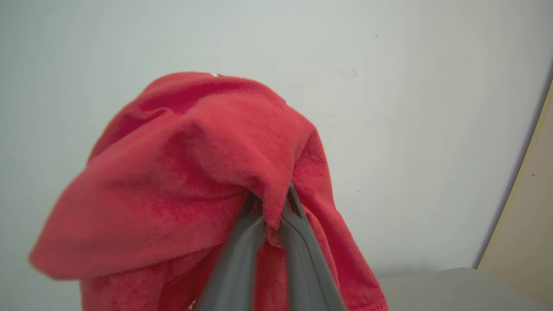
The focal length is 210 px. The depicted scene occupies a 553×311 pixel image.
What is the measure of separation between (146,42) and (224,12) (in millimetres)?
144

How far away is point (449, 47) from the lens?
0.487m

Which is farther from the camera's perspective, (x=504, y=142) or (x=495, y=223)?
(x=495, y=223)

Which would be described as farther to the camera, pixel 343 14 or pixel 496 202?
pixel 496 202

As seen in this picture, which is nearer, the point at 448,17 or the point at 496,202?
the point at 448,17

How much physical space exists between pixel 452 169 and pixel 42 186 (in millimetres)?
966

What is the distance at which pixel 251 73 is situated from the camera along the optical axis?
40.2cm

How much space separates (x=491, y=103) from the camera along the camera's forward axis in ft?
1.895

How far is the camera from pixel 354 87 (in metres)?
0.462

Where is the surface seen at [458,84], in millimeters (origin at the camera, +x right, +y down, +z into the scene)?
(474, -226, 524)

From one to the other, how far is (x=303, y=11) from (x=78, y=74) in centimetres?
41.1

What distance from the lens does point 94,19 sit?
12.58 inches

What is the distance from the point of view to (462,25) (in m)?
0.479

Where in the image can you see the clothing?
[186, 172]

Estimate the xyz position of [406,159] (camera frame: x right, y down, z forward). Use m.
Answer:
(0.342, -0.033, 0.545)

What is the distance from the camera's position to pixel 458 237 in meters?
0.702

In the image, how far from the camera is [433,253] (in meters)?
0.684

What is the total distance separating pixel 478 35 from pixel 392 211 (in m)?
0.502
